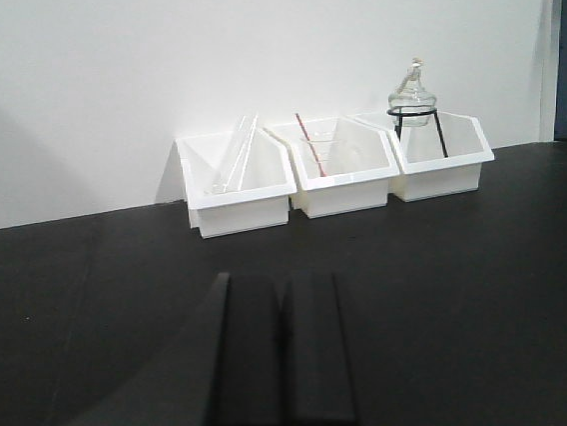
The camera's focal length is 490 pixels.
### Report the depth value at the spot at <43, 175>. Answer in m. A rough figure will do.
0.81

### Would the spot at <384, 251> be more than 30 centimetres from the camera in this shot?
Yes

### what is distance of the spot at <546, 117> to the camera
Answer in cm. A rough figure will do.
103

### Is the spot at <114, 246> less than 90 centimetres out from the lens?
Yes

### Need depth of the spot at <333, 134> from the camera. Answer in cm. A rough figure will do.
91

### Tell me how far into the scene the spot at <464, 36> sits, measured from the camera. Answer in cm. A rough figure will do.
93

